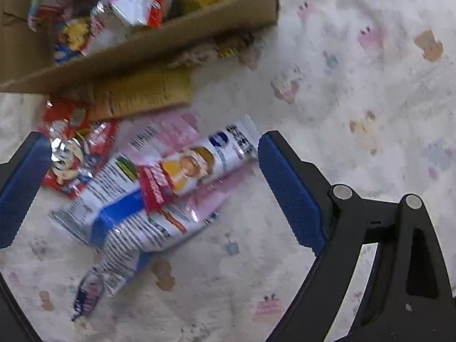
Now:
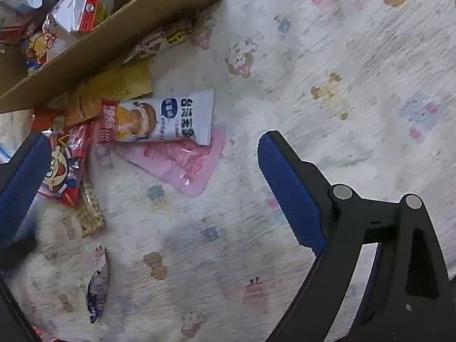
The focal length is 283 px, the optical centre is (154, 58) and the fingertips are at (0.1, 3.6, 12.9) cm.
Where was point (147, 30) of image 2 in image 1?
[199, 40]
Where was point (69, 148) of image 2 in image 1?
[89, 143]
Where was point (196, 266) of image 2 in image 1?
[208, 279]
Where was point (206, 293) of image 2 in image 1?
[213, 307]
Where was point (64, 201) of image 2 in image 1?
[72, 197]
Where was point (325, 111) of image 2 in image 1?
[358, 144]
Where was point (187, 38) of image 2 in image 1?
[236, 55]
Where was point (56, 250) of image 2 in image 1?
[47, 244]
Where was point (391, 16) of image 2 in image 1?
[426, 69]
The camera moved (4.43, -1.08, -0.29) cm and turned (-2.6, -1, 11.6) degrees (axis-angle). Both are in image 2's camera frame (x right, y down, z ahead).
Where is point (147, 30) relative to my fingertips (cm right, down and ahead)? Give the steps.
Same point in image 1: (199, 40)
Lens distortion: small
Without the rotation = (199, 40) rotated by (2.6, 1, -11.6) degrees = (198, 18)
Disparity in x = 198 - 147 = 51 px
Pixels from centre = 198 - 154 = 44 px
Depth = (focal length * move right - pixels from centre * move ahead) / disparity = (283 * 4.43 - 44 * (-0.29)) / 51 = (1253.69 - (-12.76)) / 51 = 1266.45 / 51 = 24.8 cm
Right of the camera = (x - centre x) * depth / focal length = (147 - 154) * 24.8 / 283 = -0.6 cm
Down from the camera = (y - centre y) * depth / focal length = (30 - 58) * 24.8 / 283 = -2.5 cm
Offset = (right, down, depth) - fingertips = (-0.6, -2.5, 24.8) - (0.1, 3.6, 12.9) = (-0.7, -6.1, 11.9) cm
Between the fingers? no
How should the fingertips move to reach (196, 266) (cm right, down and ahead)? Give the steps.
Same point in image 1: (208, 279)
Lens distortion: too large to triangulate
Depth by eye ≈ 17.0 cm
Right of the camera ≈ 3.2 cm
Down from the camera ≈ 15.7 cm
Offset = (right, down, depth) - fingertips = (3.2, 15.7, 17.0) - (0.1, 3.6, 12.9) = (3.1, 12.1, 4.1) cm
Between the fingers? no
